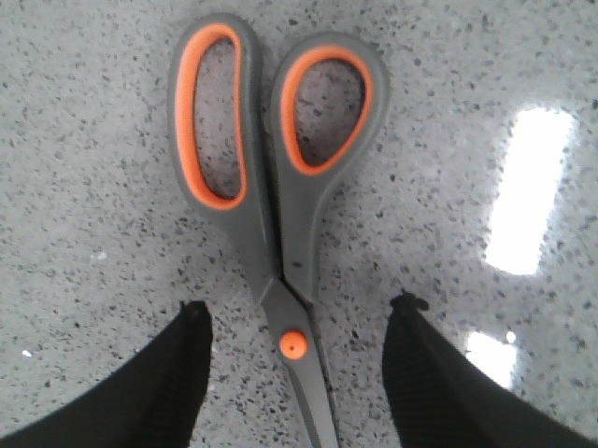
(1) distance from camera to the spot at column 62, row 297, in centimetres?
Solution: Approx. 19cm
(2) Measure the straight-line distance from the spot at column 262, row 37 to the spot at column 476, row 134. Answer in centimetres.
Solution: Approx. 8cm
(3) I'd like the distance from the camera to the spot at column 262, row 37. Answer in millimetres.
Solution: Approx. 168mm
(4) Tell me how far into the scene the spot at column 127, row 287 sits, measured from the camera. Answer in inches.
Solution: Approx. 7in
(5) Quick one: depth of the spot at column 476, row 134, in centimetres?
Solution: Approx. 15cm
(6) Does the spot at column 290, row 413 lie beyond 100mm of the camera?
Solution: Yep
